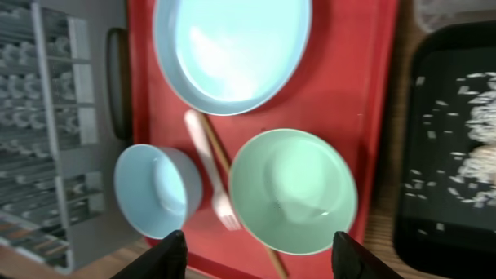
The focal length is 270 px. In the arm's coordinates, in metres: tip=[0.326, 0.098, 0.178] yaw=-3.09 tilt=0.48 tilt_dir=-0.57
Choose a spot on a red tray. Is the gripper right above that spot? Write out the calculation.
Red tray: at (327, 104)
Where the gripper would land: (331, 155)
Gap right in the picture ≈ -0.008 m
Gap up in the picture ≈ 0.048 m
Picture right, in the arm's axes = (cos(yaw), sin(yaw)) = (cos(-3.09), sin(-3.09)) = (-0.999, -0.052)
Picture up, in the arm's axes = (-sin(yaw), cos(yaw)) = (0.052, -0.999)
Move = gap right × picture right + gap up × picture up = -0.008 × (-0.999, -0.052) + 0.048 × (0.052, -0.999) = (0.010, -0.048) m
New position = tip + move = (0.326, 0.098) + (0.010, -0.048) = (0.336, 0.050) m
Distance to move = √(0.010² + (-0.048)²) = 0.049 m
Lined up (within 0.02 m)? 0.049 ≥ 0.02, so no
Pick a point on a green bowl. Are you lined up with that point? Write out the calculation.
Green bowl: at (294, 191)
Where the gripper would land: (331, 155)
Gap right in the picture ≈ -0.038 m
Gap up in the picture ≈ -0.043 m
Picture right, in the arm's axes = (cos(yaw), sin(yaw)) = (cos(-3.09), sin(-3.09)) = (-0.999, -0.052)
Picture up, in the arm's axes = (-sin(yaw), cos(yaw)) = (0.052, -0.999)
Move = gap right × picture right + gap up × picture up = -0.038 × (-0.999, -0.052) + (-0.043) × (0.052, -0.999) = (0.036, 0.045) m
New position = tip + move = (0.326, 0.098) + (0.036, 0.045) = (0.362, 0.143) m
Distance to move = √(0.036² + 0.045²) = 0.058 m
Lined up (within 0.02 m)? 0.058 ≥ 0.02, so no
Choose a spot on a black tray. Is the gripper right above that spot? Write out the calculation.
Black tray: at (467, 253)
Where the gripper would land: (331, 155)
Gap right in the picture ≈ 0.117 m
Gap up in the picture ≈ -0.077 m
Picture right, in the arm's axes = (cos(yaw), sin(yaw)) = (cos(-3.09), sin(-3.09)) = (-0.999, -0.052)
Picture up, in the arm's axes = (-sin(yaw), cos(yaw)) = (0.052, -0.999)
Move = gap right × picture right + gap up × picture up = 0.117 × (-0.999, -0.052) + (-0.077) × (0.052, -0.999) = (-0.121, 0.071) m
New position = tip + move = (0.326, 0.098) + (-0.121, 0.071) = (0.205, 0.169) m
Distance to move = √((-0.121)² + 0.071²) = 0.140 m
Lined up (within 0.02 m)? 0.140 ≥ 0.02, so no
